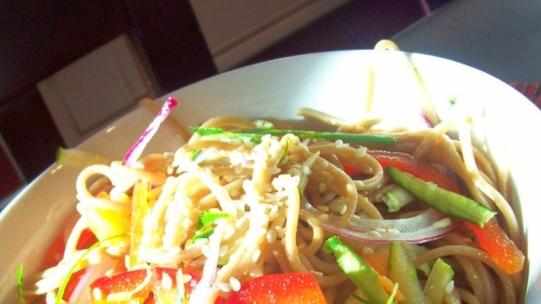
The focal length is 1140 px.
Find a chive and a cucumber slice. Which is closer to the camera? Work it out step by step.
Chive: pixel (300, 135), depth ≈ 38.4 cm
Cucumber slice: pixel (382, 296), depth ≈ 32.4 cm
Comparison: 32.4 < 38.4
Closer to the camera: cucumber slice
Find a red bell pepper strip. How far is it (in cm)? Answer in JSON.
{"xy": [482, 234], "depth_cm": 34.0}
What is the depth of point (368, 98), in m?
0.401
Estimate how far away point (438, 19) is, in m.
0.489
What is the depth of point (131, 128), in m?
0.427
